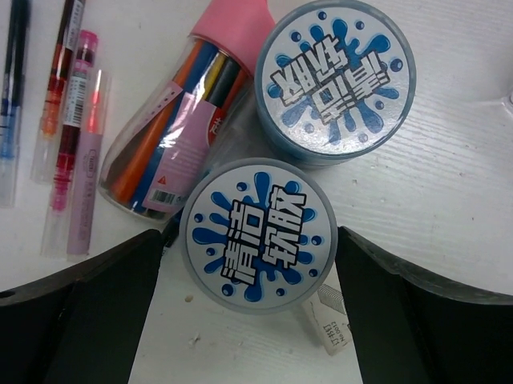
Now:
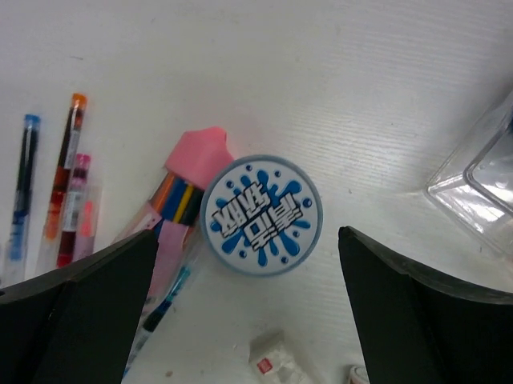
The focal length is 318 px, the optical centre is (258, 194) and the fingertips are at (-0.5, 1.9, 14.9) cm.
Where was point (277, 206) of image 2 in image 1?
[356, 68]
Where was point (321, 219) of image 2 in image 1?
[413, 88]
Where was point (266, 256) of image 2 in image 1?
[339, 132]
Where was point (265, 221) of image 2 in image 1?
[340, 86]
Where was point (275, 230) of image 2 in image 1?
[352, 98]
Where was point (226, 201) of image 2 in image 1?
[290, 58]
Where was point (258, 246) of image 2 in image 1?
[329, 118]
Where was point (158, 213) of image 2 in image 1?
[180, 86]
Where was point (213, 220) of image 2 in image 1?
[272, 82]
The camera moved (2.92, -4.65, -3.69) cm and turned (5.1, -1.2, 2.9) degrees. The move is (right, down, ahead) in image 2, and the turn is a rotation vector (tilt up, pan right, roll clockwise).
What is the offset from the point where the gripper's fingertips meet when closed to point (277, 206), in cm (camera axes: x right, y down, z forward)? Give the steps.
Same point in image 1: (356, 68)
Lens distortion: small
Without the rotation = (356, 68) rotated by (-5.1, 1.2, -2.9) degrees = (355, 94)
Parallax in y = 94 - 206 = -112 px
Pixels from centre = 94 - 194 = -100 px
Depth = (focal length * move down - pixels from centre * move ahead) / parallax = (318 * (-4.65) - (-100) * (-3.69)) / (-112) = (-1478.7 - 369) / (-112) = -1847.7 / (-112) = 16.5 cm
Right of the camera = (x - centre x) * depth / focal length = (277 - 258) * 16.5 / 318 = 1.0 cm
Down from the camera = (y - centre y) * depth / focal length = (206 - 194) * 16.5 / 318 = 0.6 cm
Offset = (right, down, depth) - fingertips = (1.0, 0.6, 16.5) - (-0.5, 1.9, 14.9) = (1.5, -1.3, 1.6) cm
Between the fingers? no
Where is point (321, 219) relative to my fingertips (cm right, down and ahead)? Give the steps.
Same point in image 1: (413, 88)
Lens distortion: small
Without the rotation = (413, 88) rotated by (-5.1, 1.2, -2.9) degrees = (412, 110)
Parallax in y = 110 - 219 = -109 px
Pixels from centre = 110 - 194 = -84 px
Depth = (focal length * move down - pixels from centre * move ahead) / parallax = (318 * (-4.65) - (-84) * (-3.69)) / (-109) = (-1478.7 - 309.96) / (-109) = -1788.66 / (-109) = 16.4 cm
Right of the camera = (x - centre x) * depth / focal length = (321 - 258) * 16.4 / 318 = 3.2 cm
Down from the camera = (y - centre y) * depth / focal length = (219 - 194) * 16.4 / 318 = 1.3 cm
Offset = (right, down, depth) - fingertips = (3.2, 1.3, 16.4) - (-0.5, 1.9, 14.9) = (3.7, -0.6, 1.5) cm
Between the fingers? maybe
